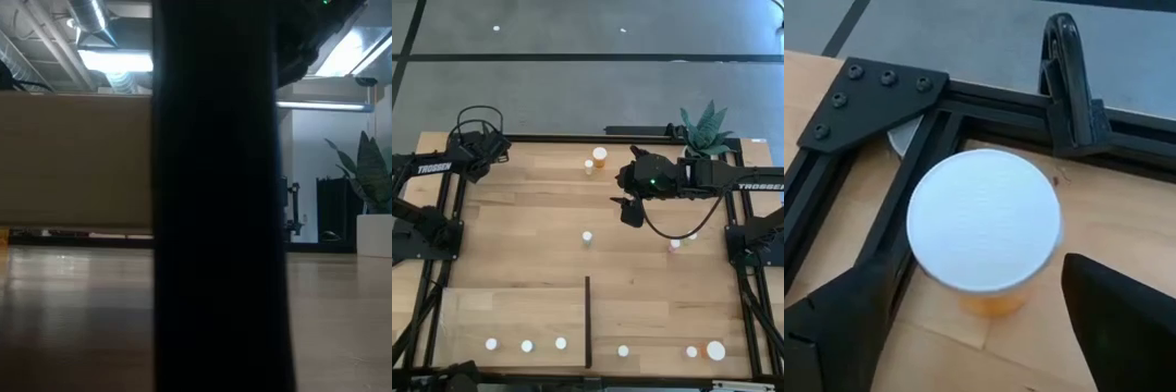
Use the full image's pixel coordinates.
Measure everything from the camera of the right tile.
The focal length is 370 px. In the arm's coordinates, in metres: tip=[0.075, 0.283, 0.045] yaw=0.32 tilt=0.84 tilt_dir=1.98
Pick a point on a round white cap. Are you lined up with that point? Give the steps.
Round white cap: at (983, 222)
Spot straight below the gripper: (977, 276)
Gap right in the picture ~ 0.003 m
Gap up in the picture ~ 0.015 m
Picture right, in the arm's axes = (cos(yaw), sin(yaw)) = (cos(0.32), sin(0.32)) = (0.949, 0.315)
Picture up, in the arm's axes = (-sin(yaw), cos(yaw)) = (-0.315, 0.949)
Move = gap right * picture right + gap up * picture up = 0.003 * (0.949, 0.315) + 0.015 * (-0.315, 0.949) = (-0.002, 0.015) m
Goal = tip + move = (0.075, 0.283) + (-0.002, 0.015) = (0.073, 0.298) m
Distance to move = sqrt((-0.002)**2 + 0.015**2) = 0.015 m
Lined up (within 0.02 m)? 0.015 < 0.02, so yes
